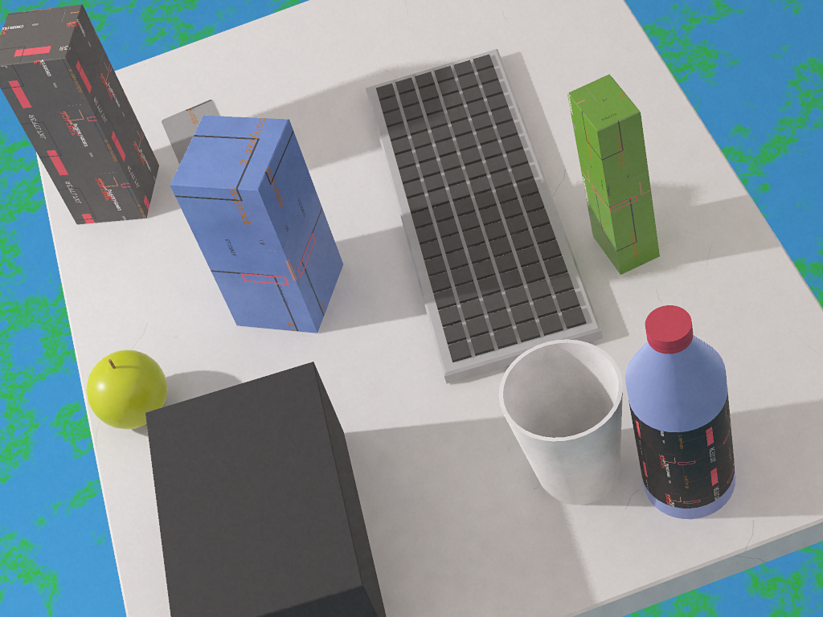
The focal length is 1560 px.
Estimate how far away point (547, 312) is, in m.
1.255
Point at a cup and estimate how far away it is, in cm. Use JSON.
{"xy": [566, 406], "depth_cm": 116.8}
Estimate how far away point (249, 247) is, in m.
1.240
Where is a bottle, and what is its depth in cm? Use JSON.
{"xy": [681, 418], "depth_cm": 103.2}
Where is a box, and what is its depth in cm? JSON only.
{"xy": [76, 114], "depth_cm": 134.3}
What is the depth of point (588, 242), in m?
1.315
